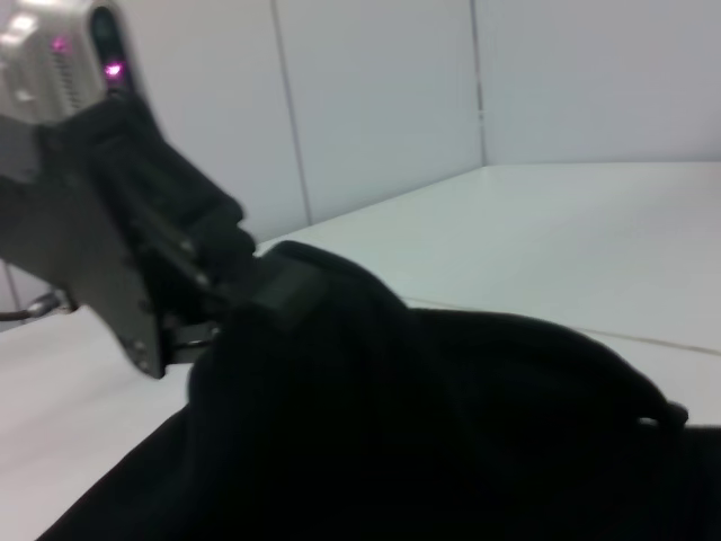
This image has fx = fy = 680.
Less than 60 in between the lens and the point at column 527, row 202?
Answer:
Yes
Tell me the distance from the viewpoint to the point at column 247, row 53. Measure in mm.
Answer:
916 mm or so.
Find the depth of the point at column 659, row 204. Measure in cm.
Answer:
The camera is 80.9 cm from the point at column 659, row 204.
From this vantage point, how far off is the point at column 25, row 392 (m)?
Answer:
Maybe 0.546 m.
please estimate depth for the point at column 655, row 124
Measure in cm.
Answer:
Looks like 101.3 cm.
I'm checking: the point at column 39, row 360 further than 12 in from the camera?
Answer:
Yes
